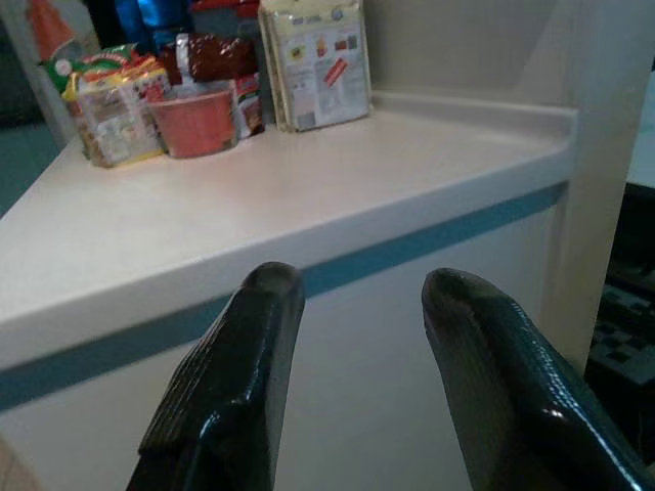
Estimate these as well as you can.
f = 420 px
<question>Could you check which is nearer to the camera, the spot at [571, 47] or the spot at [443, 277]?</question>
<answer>the spot at [443, 277]</answer>
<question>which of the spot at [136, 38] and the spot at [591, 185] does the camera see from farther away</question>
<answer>the spot at [136, 38]</answer>
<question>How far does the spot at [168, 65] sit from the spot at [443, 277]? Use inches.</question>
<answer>28.0 in</answer>
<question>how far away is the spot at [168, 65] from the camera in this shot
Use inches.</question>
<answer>26.5 in</answer>
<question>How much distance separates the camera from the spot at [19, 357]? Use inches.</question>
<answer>11.1 in</answer>
